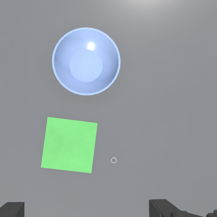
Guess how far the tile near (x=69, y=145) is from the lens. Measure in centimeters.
About 40.4 centimeters
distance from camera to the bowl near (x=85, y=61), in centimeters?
About 41.2 centimeters
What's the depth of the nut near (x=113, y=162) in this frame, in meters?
About 0.410 meters
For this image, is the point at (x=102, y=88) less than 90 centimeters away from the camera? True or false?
True
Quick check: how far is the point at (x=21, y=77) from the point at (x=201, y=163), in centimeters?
About 33.2 centimeters
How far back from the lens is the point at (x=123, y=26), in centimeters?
About 42.5 centimeters
